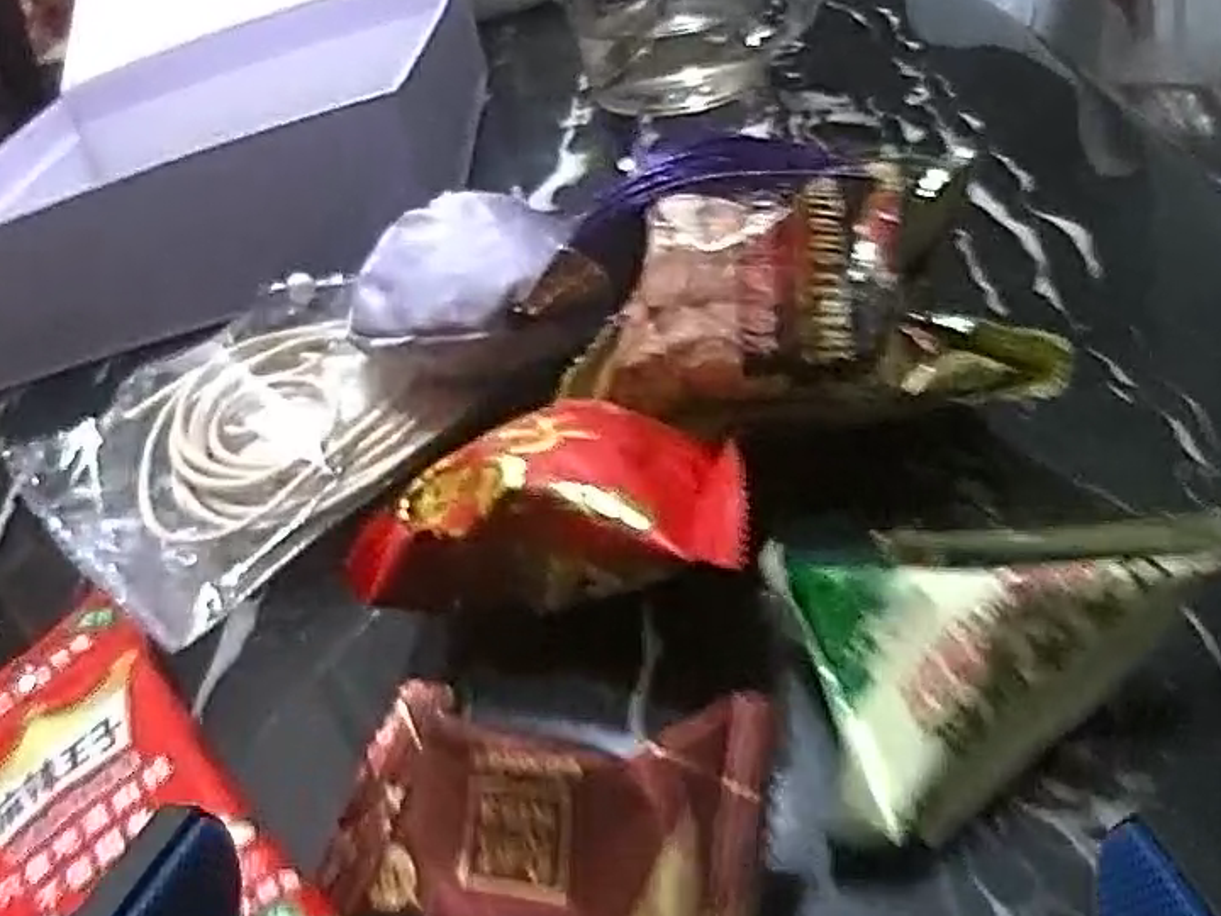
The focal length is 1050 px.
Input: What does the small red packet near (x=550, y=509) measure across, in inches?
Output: roughly 1.3 inches
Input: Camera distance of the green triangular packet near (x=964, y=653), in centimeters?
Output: 13.4 centimeters, roughly.
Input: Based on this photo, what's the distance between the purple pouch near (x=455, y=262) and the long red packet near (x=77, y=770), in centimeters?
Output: My estimate is 13.0 centimeters.
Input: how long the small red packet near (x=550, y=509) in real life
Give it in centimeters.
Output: Roughly 6.8 centimeters at its longest.
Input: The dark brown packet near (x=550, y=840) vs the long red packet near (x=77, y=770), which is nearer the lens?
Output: That's the dark brown packet.
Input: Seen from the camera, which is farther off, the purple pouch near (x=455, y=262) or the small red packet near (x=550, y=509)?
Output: I think the purple pouch.
